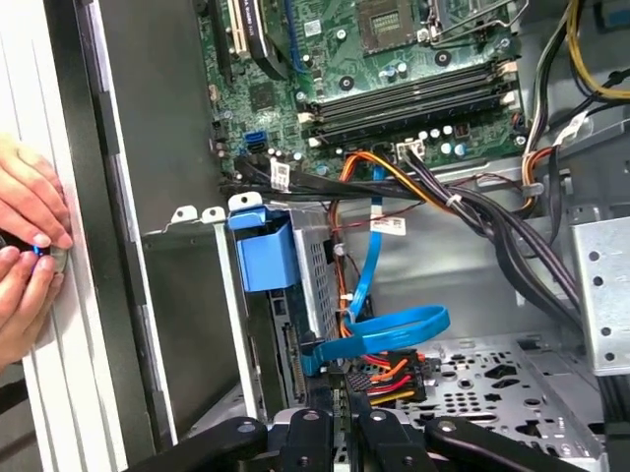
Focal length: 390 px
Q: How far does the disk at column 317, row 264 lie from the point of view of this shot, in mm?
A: 225
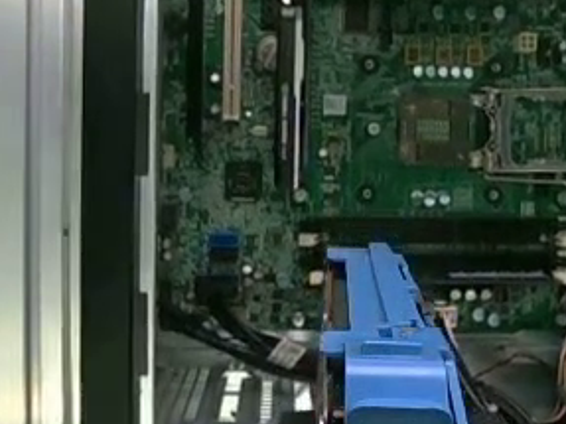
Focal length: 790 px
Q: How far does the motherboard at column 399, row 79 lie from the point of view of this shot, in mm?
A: 448
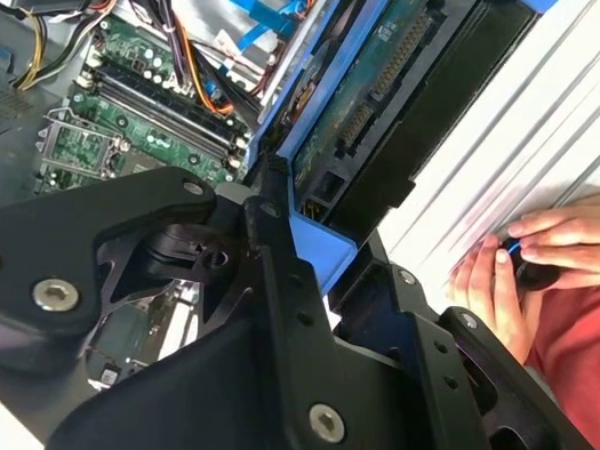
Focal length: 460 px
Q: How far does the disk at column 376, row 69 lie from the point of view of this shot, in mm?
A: 112
